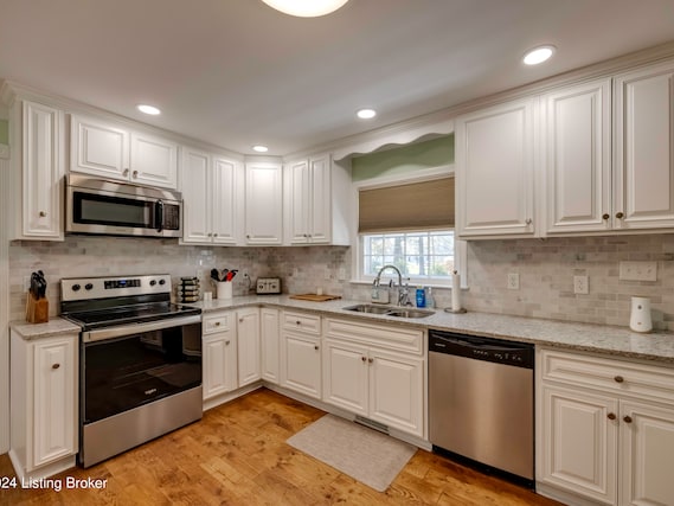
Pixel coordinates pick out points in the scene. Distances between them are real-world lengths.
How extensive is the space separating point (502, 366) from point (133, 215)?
2889 mm

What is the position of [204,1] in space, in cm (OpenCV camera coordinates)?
(-56, -107, 144)

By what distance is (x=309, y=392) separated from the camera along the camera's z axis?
2918mm

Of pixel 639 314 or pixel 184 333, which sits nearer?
pixel 639 314

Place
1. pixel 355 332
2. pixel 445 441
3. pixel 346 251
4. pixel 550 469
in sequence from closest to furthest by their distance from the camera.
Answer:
pixel 550 469, pixel 445 441, pixel 355 332, pixel 346 251

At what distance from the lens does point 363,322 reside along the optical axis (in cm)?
253

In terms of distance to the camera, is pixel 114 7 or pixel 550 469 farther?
pixel 550 469

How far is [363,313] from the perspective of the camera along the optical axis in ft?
8.52

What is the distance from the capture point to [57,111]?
2353 mm

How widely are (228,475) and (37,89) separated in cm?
273

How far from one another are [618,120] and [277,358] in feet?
10.1

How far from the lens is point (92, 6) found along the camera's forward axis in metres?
1.48

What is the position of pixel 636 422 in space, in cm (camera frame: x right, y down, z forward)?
(144, 81, 152)

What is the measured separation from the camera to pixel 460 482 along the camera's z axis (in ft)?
6.39

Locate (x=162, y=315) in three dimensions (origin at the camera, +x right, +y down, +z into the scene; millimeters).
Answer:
(-1304, 473, 2572)

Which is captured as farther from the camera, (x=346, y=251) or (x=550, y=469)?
(x=346, y=251)

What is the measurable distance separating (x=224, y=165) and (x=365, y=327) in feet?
7.22

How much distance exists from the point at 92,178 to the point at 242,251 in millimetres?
1643

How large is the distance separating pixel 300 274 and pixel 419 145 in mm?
1910

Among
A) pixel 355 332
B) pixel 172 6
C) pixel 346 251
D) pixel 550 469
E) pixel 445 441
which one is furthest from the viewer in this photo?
pixel 346 251

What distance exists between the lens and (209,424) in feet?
8.95

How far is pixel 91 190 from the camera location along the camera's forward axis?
2489 mm

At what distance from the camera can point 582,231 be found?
1884mm
